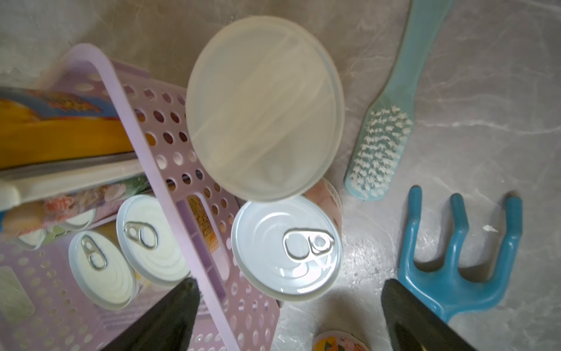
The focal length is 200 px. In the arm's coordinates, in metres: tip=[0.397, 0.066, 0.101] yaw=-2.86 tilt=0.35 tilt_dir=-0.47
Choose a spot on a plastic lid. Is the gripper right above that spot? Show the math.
Plastic lid: pixel (263, 106)
Where the gripper would land: (302, 244)
Gap right in the picture ≈ -0.014 m
Gap up in the picture ≈ 0.079 m
Picture right, in the arm's axes = (cos(yaw), sin(yaw)) = (cos(-2.86), sin(-2.86)) = (-0.961, -0.278)
Picture up, in the arm's axes = (-sin(yaw), cos(yaw)) = (0.278, -0.961)
Move = gap right · picture right + gap up · picture up = -0.014 · (-0.961, -0.278) + 0.079 · (0.278, -0.961) = (0.035, -0.072) m
Target = tip + move = (0.397, 0.066) + (0.035, -0.072) = (0.432, -0.006) m
Distance to move = √(0.035² + (-0.072)²) = 0.080 m
Lined up (within 0.02 m)? 0.080 ≥ 0.02, so no
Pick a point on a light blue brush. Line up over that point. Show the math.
Light blue brush: pixel (383, 122)
Where the gripper would land: (302, 244)
Gap right in the picture ≈ 0.050 m
Gap up in the picture ≈ 0.074 m
Picture right, in the arm's axes = (cos(yaw), sin(yaw)) = (cos(-2.86), sin(-2.86)) = (-0.961, -0.278)
Picture up, in the arm's axes = (-sin(yaw), cos(yaw)) = (0.278, -0.961)
Move = gap right · picture right + gap up · picture up = 0.050 · (-0.961, -0.278) + 0.074 · (0.278, -0.961) = (-0.027, -0.085) m
Target = tip + move = (0.397, 0.066) + (-0.027, -0.085) = (0.370, -0.019) m
Distance to move = √((-0.027)² + (-0.085)²) = 0.089 m
Lined up already (within 0.02 m)? 0.089 ≥ 0.02, so no
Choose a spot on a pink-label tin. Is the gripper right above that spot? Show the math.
Pink-label tin: pixel (287, 246)
Where the gripper would land: (302, 244)
Gap right in the picture ≈ -0.010 m
Gap up in the picture ≈ -0.003 m
Picture right, in the arm's axes = (cos(yaw), sin(yaw)) = (cos(-2.86), sin(-2.86)) = (-0.961, -0.278)
Picture up, in the arm's axes = (-sin(yaw), cos(yaw)) = (0.278, -0.961)
Move = gap right · picture right + gap up · picture up = -0.010 · (-0.961, -0.278) + (-0.003) · (0.278, -0.961) = (0.009, 0.006) m
Target = tip + move = (0.397, 0.066) + (0.009, 0.006) = (0.406, 0.072) m
Distance to move = √(0.009² + 0.006²) = 0.011 m
Lined up (within 0.02 m)? 0.011 < 0.02, so yes
